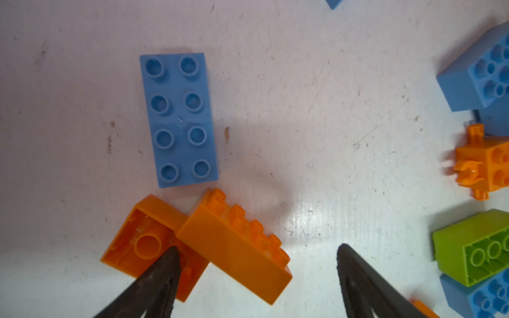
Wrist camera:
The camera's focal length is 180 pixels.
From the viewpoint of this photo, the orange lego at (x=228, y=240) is 3.7 inches away.
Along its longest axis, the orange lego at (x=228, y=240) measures 2.6 inches.
